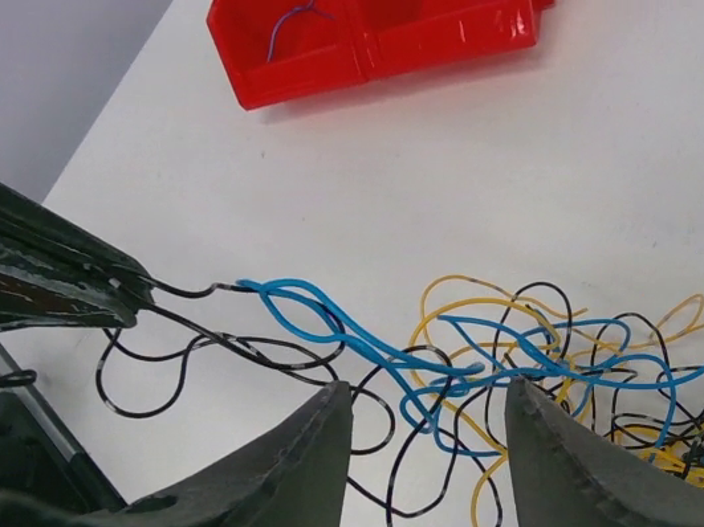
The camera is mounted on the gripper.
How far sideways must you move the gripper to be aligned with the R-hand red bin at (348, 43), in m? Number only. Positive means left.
0.056
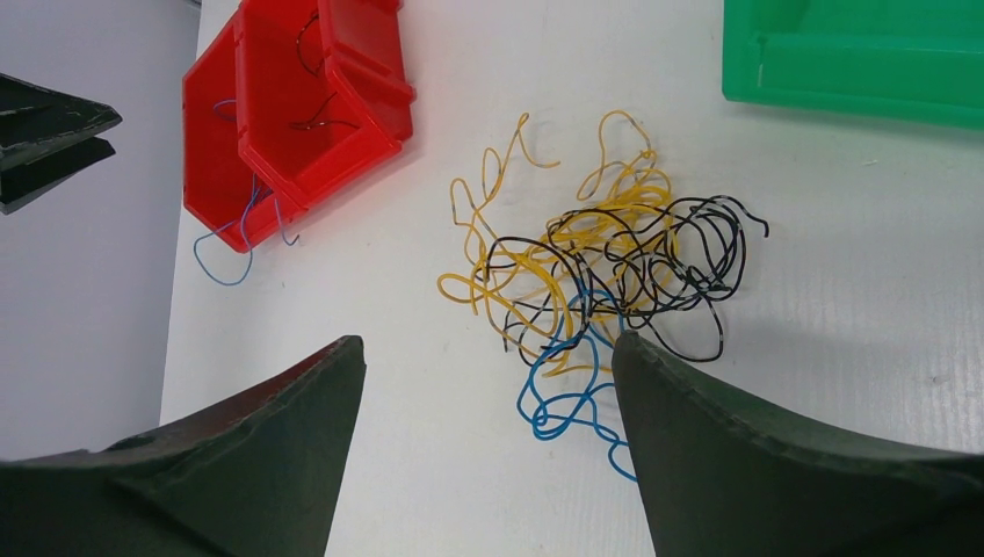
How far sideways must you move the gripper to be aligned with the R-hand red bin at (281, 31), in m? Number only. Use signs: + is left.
0.185
